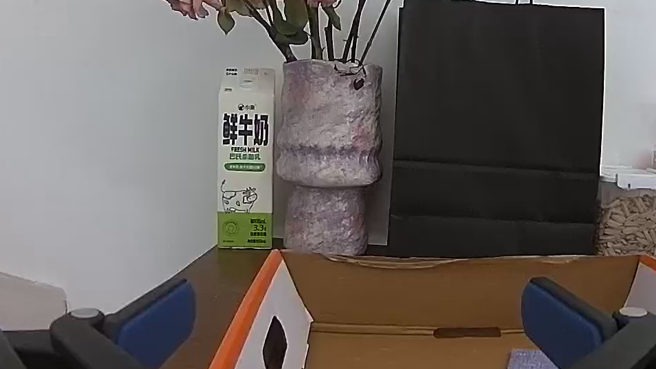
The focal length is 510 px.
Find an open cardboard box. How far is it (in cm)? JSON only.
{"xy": [467, 293], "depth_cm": 42.0}
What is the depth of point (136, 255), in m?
0.787
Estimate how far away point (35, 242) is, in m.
0.811
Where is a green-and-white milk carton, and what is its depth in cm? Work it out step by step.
Pixel: (246, 158)
Opposite edges: (218, 157), (272, 158)
Span in the image = √((272 - 218)² + (158 - 157)²) = 54 px
Physical span ≈ 7.2 cm
Distance from the camera = focal length × physical span / span in the image = 510 × 7.2 / 54 = 68.0 cm
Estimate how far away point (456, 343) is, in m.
0.406
